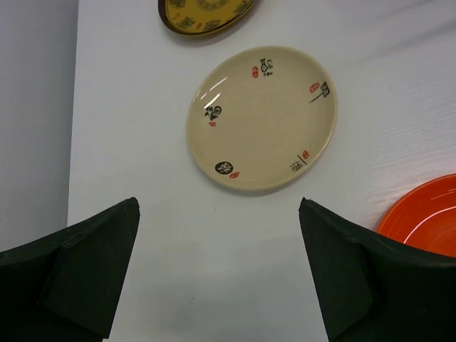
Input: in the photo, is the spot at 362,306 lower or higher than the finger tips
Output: Lower.
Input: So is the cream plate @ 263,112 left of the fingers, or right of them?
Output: Right.
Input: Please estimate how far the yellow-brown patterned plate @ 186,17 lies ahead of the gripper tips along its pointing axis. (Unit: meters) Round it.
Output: 0.29 m.
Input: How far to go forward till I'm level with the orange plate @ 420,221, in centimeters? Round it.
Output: 2 cm.
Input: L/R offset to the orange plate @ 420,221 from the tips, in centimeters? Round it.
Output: Right 15 cm.
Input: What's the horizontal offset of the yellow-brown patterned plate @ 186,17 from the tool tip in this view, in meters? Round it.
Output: Left 0.05 m.
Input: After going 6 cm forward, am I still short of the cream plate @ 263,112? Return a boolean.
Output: True
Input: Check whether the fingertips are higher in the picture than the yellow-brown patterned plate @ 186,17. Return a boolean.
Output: False.
